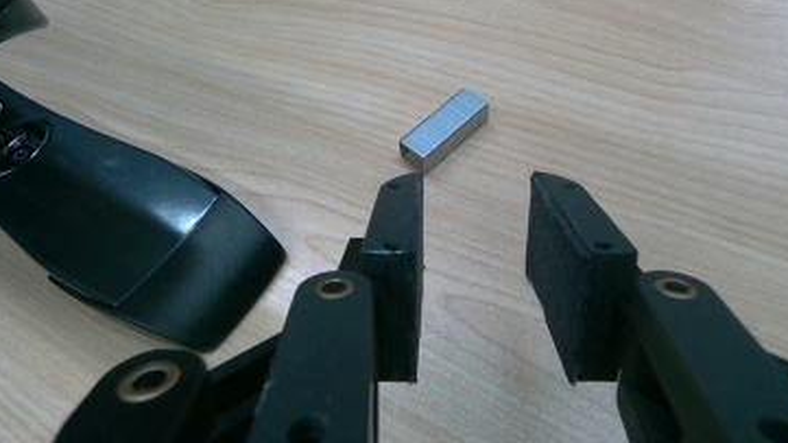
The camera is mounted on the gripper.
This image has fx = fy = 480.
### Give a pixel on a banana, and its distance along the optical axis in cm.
no banana in this image

